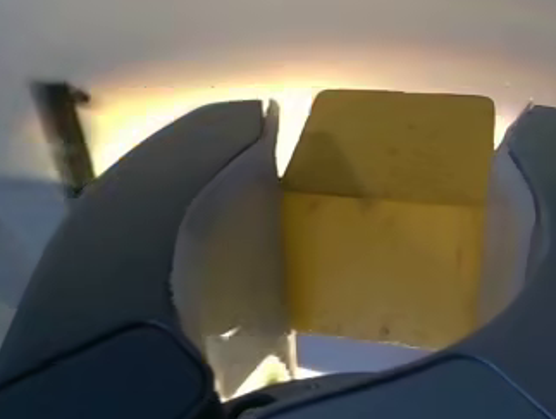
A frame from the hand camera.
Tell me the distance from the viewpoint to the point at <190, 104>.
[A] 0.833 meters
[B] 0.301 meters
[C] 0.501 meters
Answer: [B]
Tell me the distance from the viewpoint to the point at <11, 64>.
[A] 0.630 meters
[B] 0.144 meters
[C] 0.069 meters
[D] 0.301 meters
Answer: [D]
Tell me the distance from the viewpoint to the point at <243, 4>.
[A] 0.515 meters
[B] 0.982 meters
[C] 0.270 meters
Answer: [C]
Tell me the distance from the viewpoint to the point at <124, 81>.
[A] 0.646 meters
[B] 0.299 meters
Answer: [B]
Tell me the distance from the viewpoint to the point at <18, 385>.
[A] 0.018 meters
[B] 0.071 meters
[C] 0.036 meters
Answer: [B]
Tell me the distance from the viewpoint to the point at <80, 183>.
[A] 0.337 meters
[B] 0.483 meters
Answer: [A]
